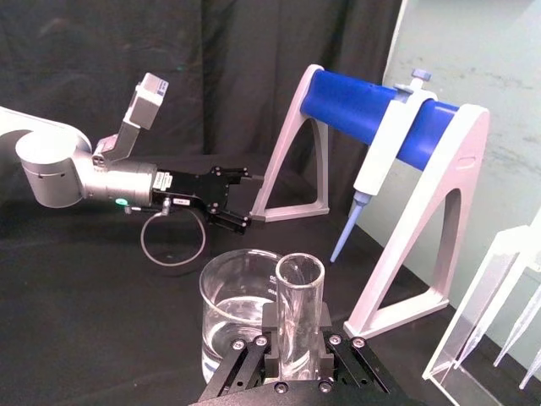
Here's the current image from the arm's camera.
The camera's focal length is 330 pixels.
How much distance separates the camera from pixel (x=289, y=299)? Report lengths in centimeters. Digits only. Answer: 12.1
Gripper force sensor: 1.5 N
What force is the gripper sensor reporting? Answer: The gripper force sensor reports 1.5 N.
Say the depth of pixel (x=232, y=44). Report lengths in centimeters. Digits only. Answer: 78.7
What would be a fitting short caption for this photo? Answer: Robot arms with lab equipment
Please tell me the depth of the test tube at (x=297, y=309) as seen from the camera. Report lengths in centimeters. Digits only. Answer: 12.2
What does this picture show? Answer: A gripper holds a clear tube near a beaker, with another robot arm and a pipette on a blue and white stand on a black surface.
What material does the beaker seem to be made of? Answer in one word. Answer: Glass
